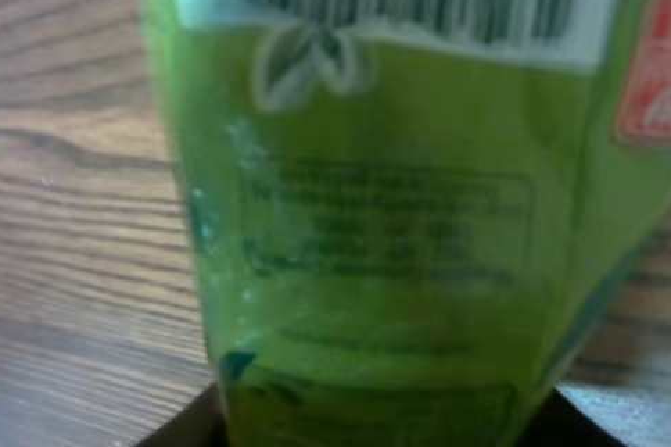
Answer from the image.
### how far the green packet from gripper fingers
5.9cm, roughly.

